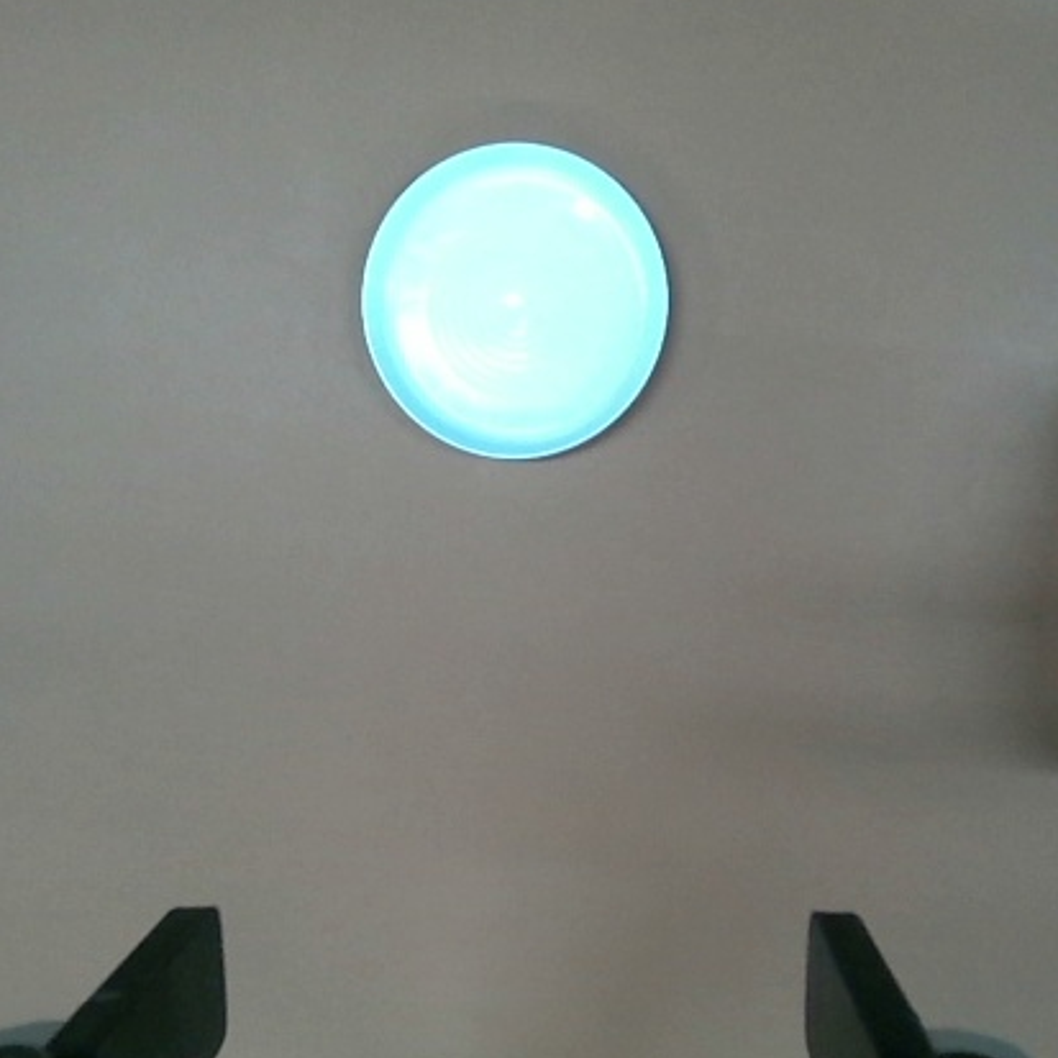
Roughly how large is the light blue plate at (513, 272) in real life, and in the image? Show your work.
True span ≈ 18.5 cm
Edges: (514, 144), (514, 457)
Span in the image = 457 − 144 = 313 px
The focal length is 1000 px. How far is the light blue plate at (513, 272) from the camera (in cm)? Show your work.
Distance from the camera = focal length × true span ÷ span in the image = 1000 × 18.5 ÷ 313 = 59.1 cm
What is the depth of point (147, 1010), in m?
0.124
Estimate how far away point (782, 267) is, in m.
0.603
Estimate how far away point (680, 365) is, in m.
0.616
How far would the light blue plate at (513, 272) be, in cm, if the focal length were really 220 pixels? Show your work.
Distance from the camera = focal length × true span ÷ span in the image = 220 × 18.5 ÷ 313 = 13.0 cm
